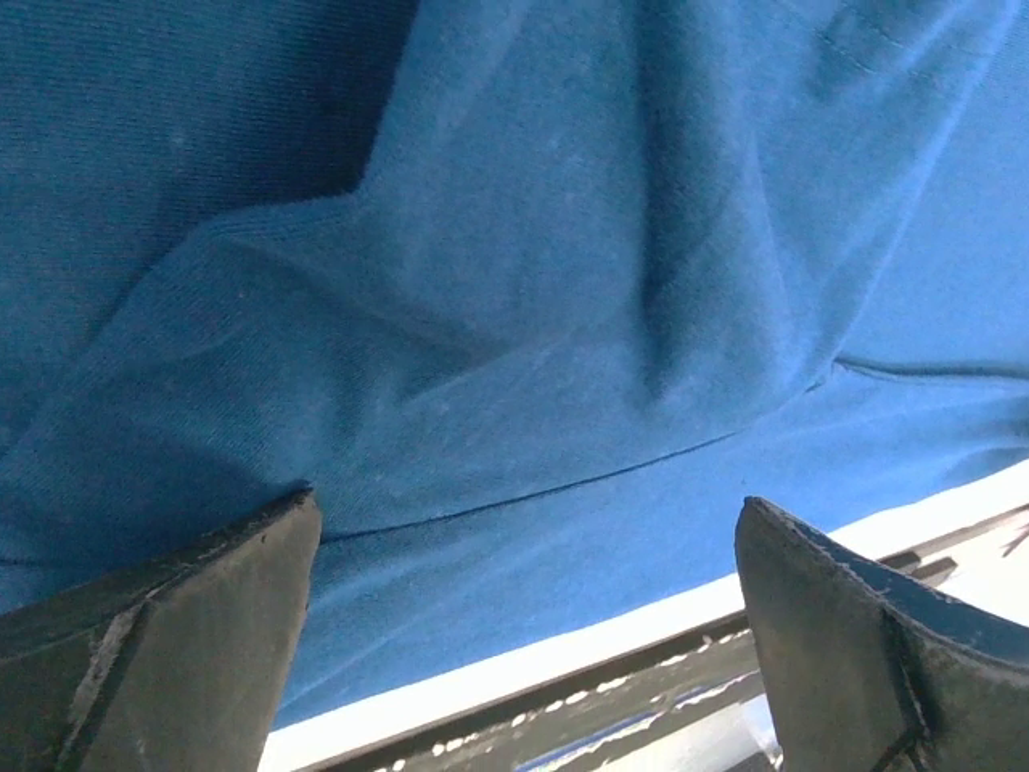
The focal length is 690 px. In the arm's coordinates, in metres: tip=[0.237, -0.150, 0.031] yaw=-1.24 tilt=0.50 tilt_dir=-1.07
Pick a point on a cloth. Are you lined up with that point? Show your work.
Cloth: pixel (539, 272)
Spot straight below the gripper: (490, 449)
Offset right in the image: about 0.013 m
Offset up in the image: about 0.044 m
Image right, in the arm's axes = (cos(yaw), sin(yaw)) = (cos(-1.24), sin(-1.24)) = (0.325, -0.946)
Image up, in the arm's axes = (-sin(yaw), cos(yaw)) = (0.946, 0.325)
Move = offset right * image right + offset up * image up = 0.013 * (0.325, -0.946) + 0.044 * (0.946, 0.325) = (0.046, 0.002) m
Goal = tip + move = (0.237, -0.150) + (0.046, 0.002) = (0.283, -0.148) m
Length of the move = sqrt(0.046^2 + 0.002^2) = 0.046 m
Lined up (within 0.02 m)? 0.046 >= 0.02, so no
